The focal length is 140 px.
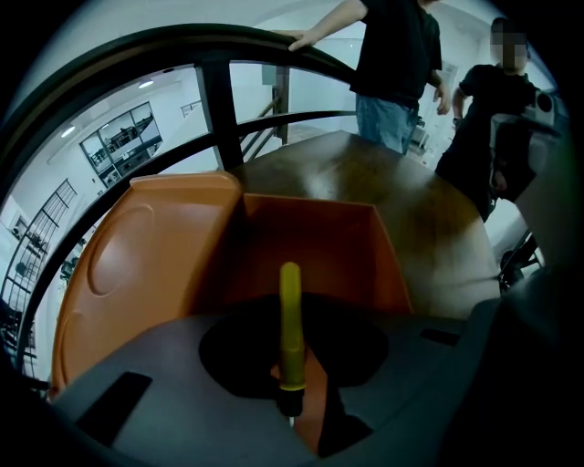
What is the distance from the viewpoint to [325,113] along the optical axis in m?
0.453

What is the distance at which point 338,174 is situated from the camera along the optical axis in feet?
0.796

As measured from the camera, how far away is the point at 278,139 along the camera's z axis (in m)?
2.109

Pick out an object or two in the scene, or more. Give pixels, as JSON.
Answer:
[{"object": "slim yellow screwdriver", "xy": [290, 351]}]

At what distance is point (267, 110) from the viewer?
5.824ft

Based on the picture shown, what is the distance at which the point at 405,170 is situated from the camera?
11.39 inches

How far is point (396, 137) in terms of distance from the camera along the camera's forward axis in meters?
0.406
